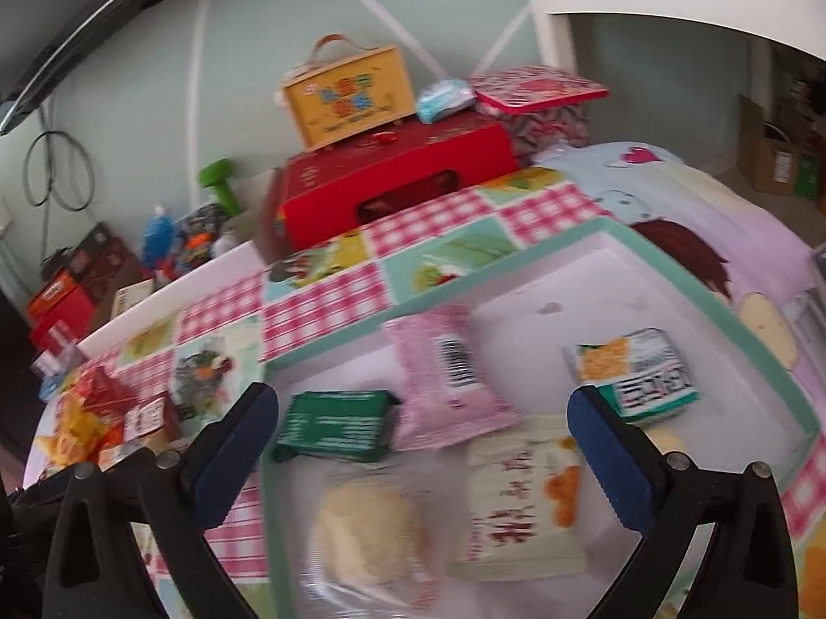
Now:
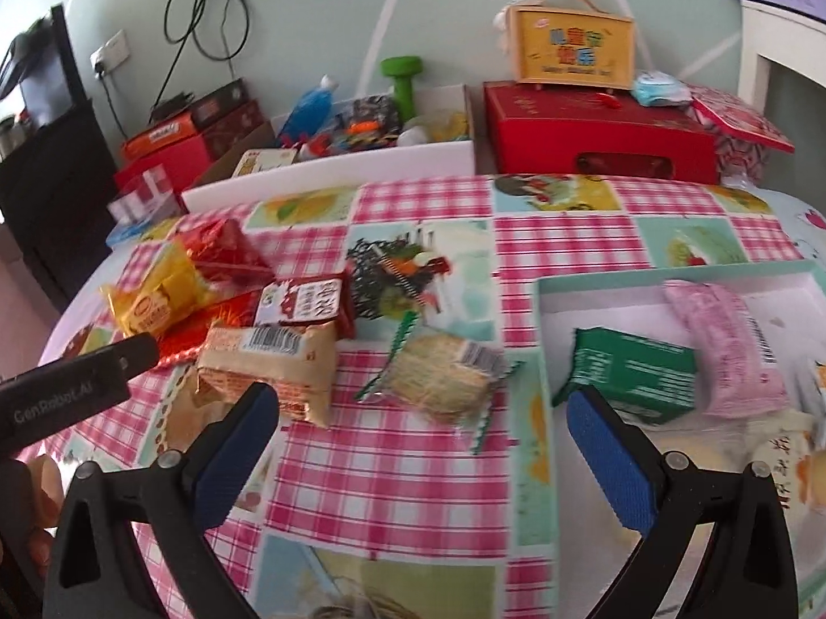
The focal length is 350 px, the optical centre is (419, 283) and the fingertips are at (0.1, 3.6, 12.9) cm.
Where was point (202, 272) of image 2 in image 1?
[92, 412]
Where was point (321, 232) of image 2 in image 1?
[160, 357]
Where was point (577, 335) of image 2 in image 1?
[294, 401]
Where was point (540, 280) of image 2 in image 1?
[271, 362]
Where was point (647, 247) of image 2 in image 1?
[390, 287]
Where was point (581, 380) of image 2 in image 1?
[281, 440]
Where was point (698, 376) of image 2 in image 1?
[386, 417]
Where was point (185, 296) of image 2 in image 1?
[89, 431]
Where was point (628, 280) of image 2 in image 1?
[349, 334]
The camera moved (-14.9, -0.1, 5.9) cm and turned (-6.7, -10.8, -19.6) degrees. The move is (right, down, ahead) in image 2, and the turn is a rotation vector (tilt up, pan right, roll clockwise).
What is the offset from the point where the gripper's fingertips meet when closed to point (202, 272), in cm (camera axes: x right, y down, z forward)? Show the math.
Match in image 1: (92, 412)
Lens distortion: too large to triangulate
Depth by eye ≈ 24.2 cm
Right of the camera ≈ -17.5 cm
Down from the camera ≈ -0.9 cm
Offset = (right, down, depth) − fingertips = (-17.5, -0.9, 24.2) − (0.1, 3.6, 12.9) = (-17.6, -4.5, 11.3) cm
Between the fingers? no
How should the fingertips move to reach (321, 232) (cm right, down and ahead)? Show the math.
Match in image 1: (160, 357)
Lens distortion: too large to triangulate
Depth by eye ≈ 30.6 cm
Right of the camera ≈ -8.9 cm
Down from the camera ≈ -4.7 cm
Offset = (right, down, depth) − fingertips = (-8.9, -4.7, 30.6) − (0.1, 3.6, 12.9) = (-9.0, -8.3, 17.7) cm
Between the fingers? no
